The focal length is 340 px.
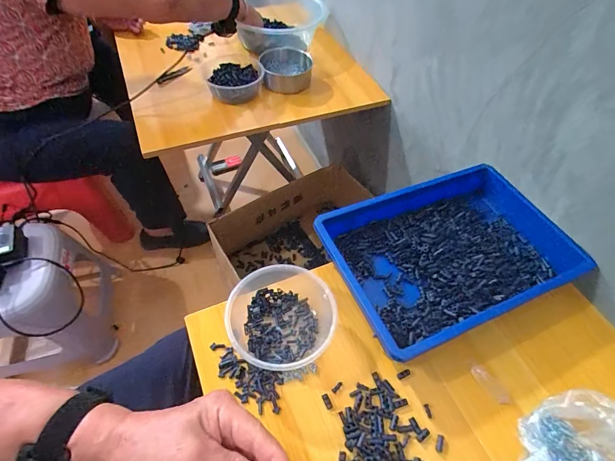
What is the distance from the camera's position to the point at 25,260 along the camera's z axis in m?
0.760

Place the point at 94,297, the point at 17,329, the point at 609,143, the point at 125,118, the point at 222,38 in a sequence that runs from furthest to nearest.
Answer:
the point at 94,297 → the point at 222,38 → the point at 125,118 → the point at 17,329 → the point at 609,143

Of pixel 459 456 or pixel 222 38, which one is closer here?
pixel 459 456

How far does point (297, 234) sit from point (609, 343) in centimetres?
84.7

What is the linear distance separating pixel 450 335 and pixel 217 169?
123.5 centimetres

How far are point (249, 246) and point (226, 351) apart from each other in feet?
2.258

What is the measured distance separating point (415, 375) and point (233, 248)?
0.778 meters

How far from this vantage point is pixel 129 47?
42.58 inches

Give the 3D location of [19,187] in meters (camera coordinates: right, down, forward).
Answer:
(-0.761, -0.114, 0.908)

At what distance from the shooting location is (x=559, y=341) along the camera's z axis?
0.509 metres

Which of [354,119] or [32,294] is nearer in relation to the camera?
[32,294]

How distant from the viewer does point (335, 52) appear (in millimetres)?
956

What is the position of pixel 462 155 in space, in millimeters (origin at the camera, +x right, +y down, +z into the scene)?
(321, -156, 712)

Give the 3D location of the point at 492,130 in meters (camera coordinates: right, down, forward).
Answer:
(0.344, -0.186, 0.638)

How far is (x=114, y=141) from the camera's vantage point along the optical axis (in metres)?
0.896

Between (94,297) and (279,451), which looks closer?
(279,451)

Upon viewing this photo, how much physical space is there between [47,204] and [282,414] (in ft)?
3.051

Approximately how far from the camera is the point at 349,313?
516 mm

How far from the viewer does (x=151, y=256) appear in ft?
3.720

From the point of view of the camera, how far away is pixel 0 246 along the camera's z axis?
73.2cm

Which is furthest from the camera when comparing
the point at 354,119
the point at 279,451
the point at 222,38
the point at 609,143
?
the point at 354,119

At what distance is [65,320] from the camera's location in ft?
2.554

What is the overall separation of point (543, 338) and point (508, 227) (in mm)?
200
